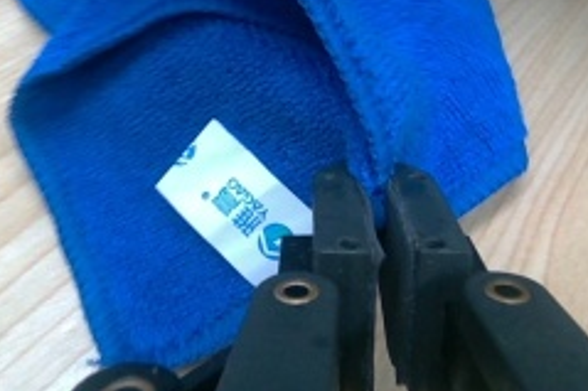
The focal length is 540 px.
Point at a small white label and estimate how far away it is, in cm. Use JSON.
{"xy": [232, 200], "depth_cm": 10.4}
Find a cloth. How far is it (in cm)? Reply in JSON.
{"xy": [284, 43], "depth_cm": 10.9}
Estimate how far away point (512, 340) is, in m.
0.060
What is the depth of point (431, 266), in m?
0.075
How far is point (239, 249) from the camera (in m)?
0.101
